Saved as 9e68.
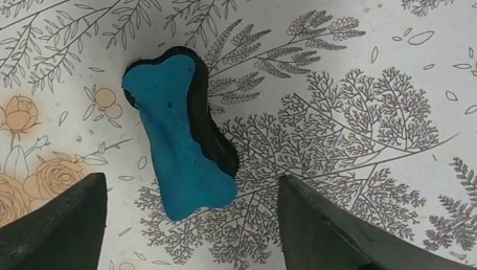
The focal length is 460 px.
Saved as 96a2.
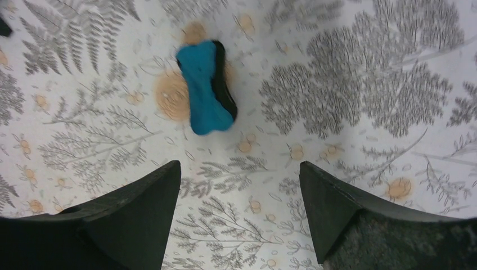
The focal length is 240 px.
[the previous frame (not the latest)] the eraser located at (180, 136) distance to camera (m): 0.196
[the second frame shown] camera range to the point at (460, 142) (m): 0.192
